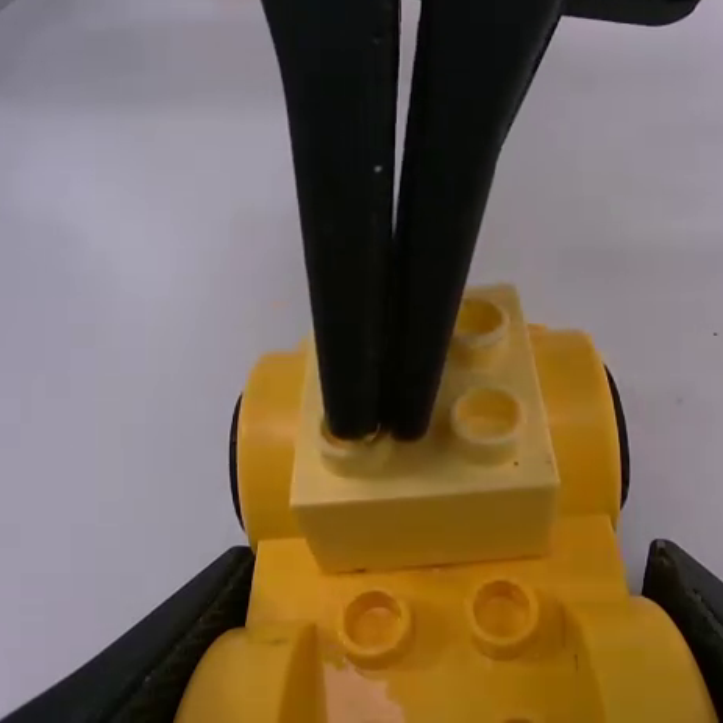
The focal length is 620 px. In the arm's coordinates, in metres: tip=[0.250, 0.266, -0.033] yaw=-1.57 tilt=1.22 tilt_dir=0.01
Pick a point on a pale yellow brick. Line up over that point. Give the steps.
Pale yellow brick: pixel (422, 520)
Spot straight below the gripper: (451, 579)
Gap right in the image ≈ -0.003 m
Gap up in the image ≈ -0.004 m
Image right, in the arm's axes = (cos(yaw), sin(yaw)) = (cos(-1.57), sin(-1.57)) = (0.001, -1.000)
Image up, in the arm's axes = (-sin(yaw), cos(yaw)) = (1.000, 0.001)
Move = gap right × image right + gap up × image up = -0.003 × (0.001, -1.000) + (-0.004) × (1.000, 0.001) = (-0.004, 0.003) m
New position = tip + move = (0.250, 0.266) + (-0.004, 0.003) = (0.246, 0.269) m
Distance to move = √((-0.004)² + 0.003²) = 0.005 m
Lined up before the move (within 0.02 m)? 0.005 < 0.02, so yes
